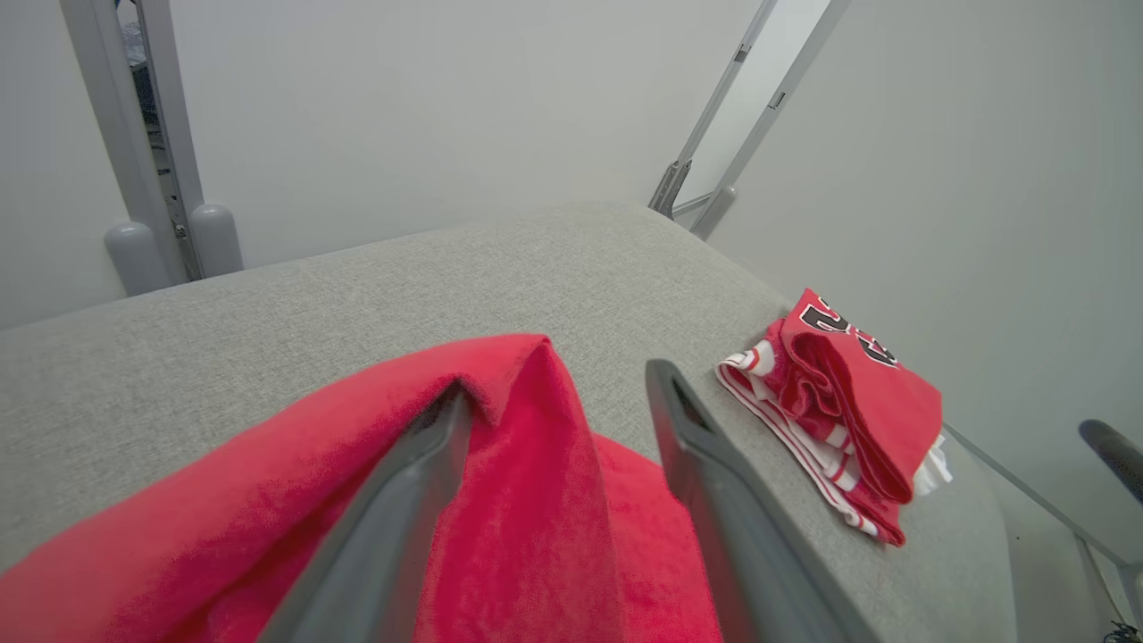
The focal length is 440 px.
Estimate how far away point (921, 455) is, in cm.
25.6
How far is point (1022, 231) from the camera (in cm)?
63.6
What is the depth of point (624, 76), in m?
0.764
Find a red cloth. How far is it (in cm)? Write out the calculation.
Position in the image: (839, 380)
Opposite edges: (767, 338), (920, 463)
Apparent span = sqrt((920 - 767)^2 + (463 - 338)^2) = 198 px
Physical span ≈ 11.3 cm
Distance from the camera = focal length * physical span / apparent span = 440 * 11.3 / 198 = 25.1 cm
